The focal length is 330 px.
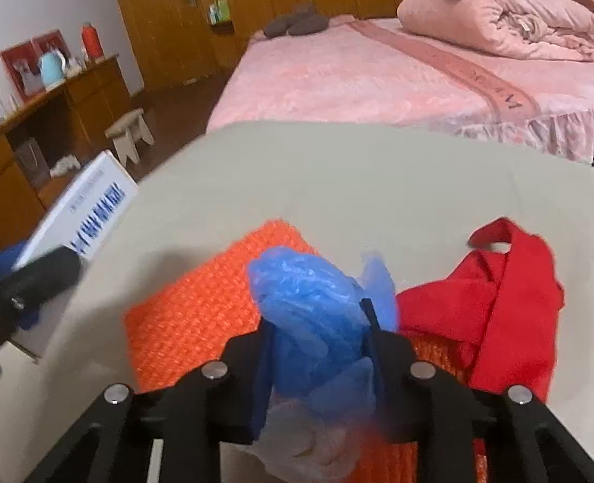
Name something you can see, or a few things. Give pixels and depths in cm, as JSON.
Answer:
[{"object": "red cloth", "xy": [504, 302], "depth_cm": 13.2}, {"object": "crumpled blue plastic bag", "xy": [312, 302], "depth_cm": 10.5}, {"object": "orange knitted cloth", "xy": [201, 307], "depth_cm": 20.2}]

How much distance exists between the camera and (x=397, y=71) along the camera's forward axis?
2.332ft

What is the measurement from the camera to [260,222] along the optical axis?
10.91 inches

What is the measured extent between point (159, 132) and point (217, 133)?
2.13m

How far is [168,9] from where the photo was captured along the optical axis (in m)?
2.69

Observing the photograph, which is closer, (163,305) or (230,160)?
(163,305)

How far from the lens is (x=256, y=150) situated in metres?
0.38

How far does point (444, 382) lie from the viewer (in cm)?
7.1

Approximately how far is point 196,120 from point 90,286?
224.7 cm

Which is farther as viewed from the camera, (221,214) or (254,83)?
(254,83)

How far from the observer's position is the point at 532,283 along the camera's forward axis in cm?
13.2

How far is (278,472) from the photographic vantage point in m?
0.11

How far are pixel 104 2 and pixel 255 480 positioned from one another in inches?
158.79

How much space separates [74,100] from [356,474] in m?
2.17

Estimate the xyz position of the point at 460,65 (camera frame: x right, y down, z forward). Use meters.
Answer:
(0.425, -0.465, 0.694)

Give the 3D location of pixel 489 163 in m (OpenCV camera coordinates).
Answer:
(0.182, -0.074, 0.266)

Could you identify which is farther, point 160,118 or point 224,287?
point 160,118

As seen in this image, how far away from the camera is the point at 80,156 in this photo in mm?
1631
